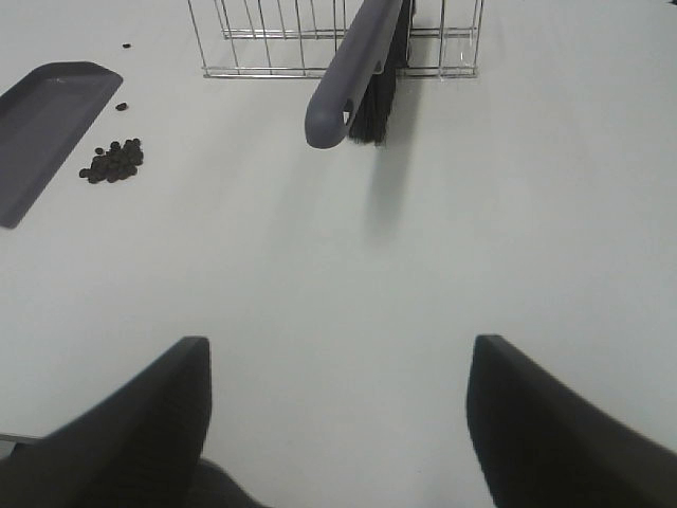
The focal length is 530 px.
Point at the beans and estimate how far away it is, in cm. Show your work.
Position in the image: (113, 160)
Opposite edges: (81, 169), (143, 155)
Apparent span = √((143 - 81)² + (169 - 155)²) = 64 px
True span ≈ 5.9 cm
Depth = focal length · true span / apparent span = 530 · 5.9 / 64 = 48.9 cm
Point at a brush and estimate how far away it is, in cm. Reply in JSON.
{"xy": [361, 68], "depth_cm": 36.4}
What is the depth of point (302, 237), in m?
0.43
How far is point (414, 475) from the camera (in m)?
0.31
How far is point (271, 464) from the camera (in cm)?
32.4
